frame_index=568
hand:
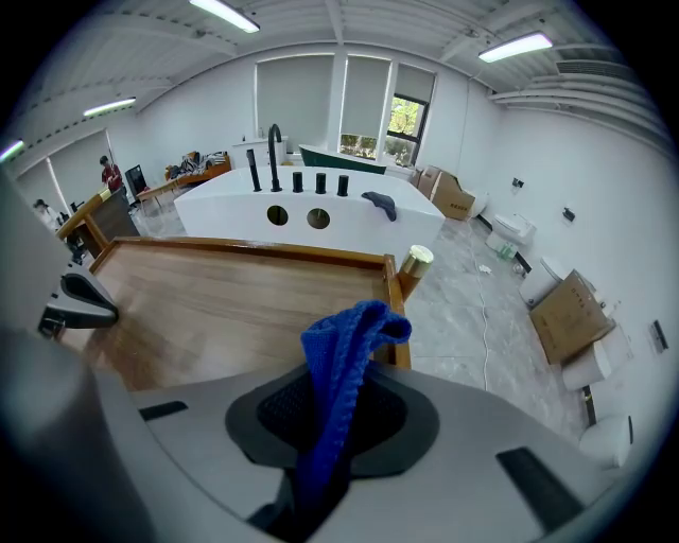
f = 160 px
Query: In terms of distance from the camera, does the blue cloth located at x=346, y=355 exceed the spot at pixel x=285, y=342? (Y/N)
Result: N.
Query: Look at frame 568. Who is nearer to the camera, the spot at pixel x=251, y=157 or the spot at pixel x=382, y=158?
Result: spot at pixel x=251, y=157
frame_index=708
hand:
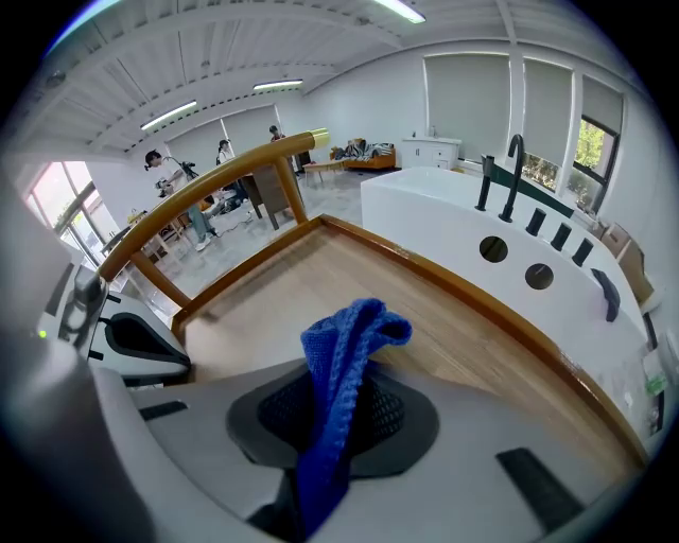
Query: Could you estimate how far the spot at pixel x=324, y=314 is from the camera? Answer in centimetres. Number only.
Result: 14.7
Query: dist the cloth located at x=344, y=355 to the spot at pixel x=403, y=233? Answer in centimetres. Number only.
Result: 82.5
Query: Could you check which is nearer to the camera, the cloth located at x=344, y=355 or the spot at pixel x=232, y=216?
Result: cloth located at x=344, y=355
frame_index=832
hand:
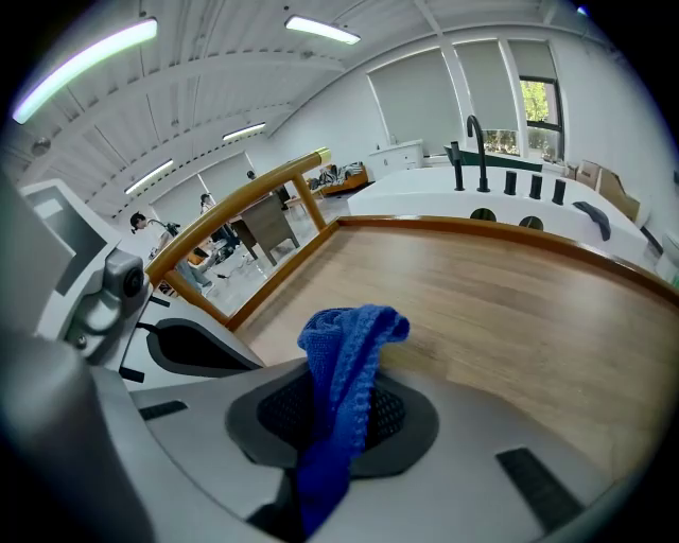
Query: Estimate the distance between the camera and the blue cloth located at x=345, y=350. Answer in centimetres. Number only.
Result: 7.9
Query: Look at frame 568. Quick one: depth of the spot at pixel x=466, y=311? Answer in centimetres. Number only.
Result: 100.0
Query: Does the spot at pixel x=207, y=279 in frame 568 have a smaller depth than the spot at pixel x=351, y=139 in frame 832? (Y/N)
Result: Y.
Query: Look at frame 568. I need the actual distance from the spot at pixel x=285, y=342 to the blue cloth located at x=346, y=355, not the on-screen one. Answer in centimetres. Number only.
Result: 7.3
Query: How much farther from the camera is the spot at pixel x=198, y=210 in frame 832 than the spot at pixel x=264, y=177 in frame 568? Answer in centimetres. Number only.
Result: 276.1
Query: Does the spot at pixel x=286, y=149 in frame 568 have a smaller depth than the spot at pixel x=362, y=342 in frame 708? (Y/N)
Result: N.
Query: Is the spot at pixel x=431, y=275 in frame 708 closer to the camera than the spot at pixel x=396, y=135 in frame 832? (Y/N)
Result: Y.
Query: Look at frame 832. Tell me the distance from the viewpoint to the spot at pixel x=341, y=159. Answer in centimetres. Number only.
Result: 359.1
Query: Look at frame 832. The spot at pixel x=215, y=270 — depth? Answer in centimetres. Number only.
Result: 307.8
